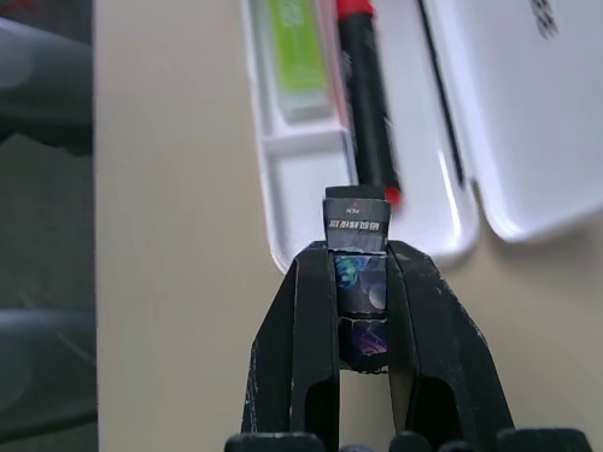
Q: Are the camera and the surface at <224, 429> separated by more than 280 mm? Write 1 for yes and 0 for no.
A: 0
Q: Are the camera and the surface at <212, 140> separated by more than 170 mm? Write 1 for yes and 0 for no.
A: 1
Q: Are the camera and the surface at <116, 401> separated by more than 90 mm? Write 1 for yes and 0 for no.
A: 1
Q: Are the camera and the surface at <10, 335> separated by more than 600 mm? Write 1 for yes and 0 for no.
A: 0
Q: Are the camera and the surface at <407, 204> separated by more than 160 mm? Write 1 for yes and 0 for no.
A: 1
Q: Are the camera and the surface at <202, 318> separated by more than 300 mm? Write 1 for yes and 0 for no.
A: 0
